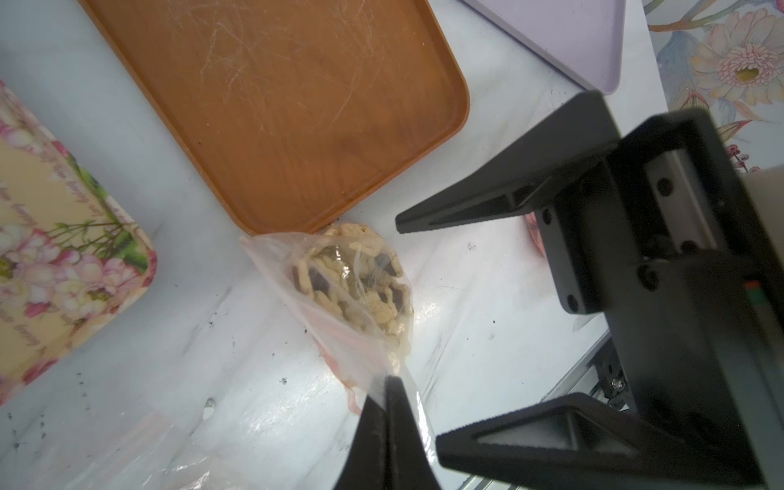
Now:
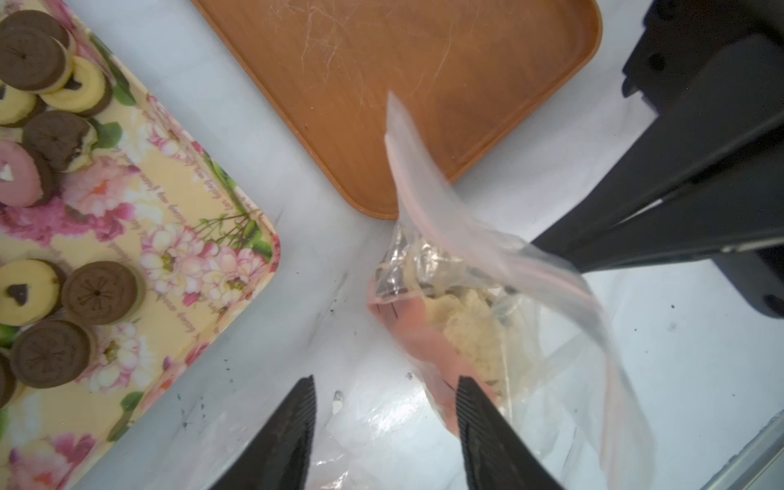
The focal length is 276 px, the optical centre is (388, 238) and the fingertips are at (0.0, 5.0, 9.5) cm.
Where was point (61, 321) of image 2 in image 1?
out of view
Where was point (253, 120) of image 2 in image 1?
[136, 126]
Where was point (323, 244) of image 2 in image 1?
[208, 259]
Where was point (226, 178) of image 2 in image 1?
[96, 186]
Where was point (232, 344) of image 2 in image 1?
[88, 356]
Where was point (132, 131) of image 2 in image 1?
out of view
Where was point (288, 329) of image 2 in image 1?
[160, 341]
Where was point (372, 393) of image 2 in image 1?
[245, 398]
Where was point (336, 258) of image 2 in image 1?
[221, 273]
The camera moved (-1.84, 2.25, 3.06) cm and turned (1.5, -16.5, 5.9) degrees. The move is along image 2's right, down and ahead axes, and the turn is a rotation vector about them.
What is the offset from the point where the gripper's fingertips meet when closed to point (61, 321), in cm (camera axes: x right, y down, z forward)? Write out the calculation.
In image 1: out of view, so can't triangulate
Depth by eye: about 13.6 cm
Right of the camera: about -16.2 cm
Down from the camera: about 3.9 cm
From the fingertips = (right, down, depth) - fingertips = (-16.2, 3.9, 13.6) - (0.0, 5.0, 9.5) = (-16.2, -1.1, 4.1) cm
Between the fingers? no
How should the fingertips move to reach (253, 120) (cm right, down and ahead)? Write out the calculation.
In image 1: (136, 126)
Lens distortion: small
Corrected for the turn = (136, 126) rotated by (-1.5, 16.5, -5.9) degrees = (248, 172)
Disparity in y = 172 - 120 = 52 px
Pixels from centre = 172 - 238 = -66 px
Depth = (focal length * move down - pixels from centre * move ahead) / disparity = (276 * 2.25 - (-66) * 3.06) / 52 = (621 - (-201.96)) / 52 = 822.96 / 52 = 15.8 cm
Right of the camera: about -7.7 cm
Down from the camera: about -6.4 cm
From the fingertips = (right, down, depth) - fingertips = (-7.7, -6.4, 15.8) - (0.0, 5.0, 9.5) = (-7.7, -11.4, 6.3) cm
Between the fingers? no
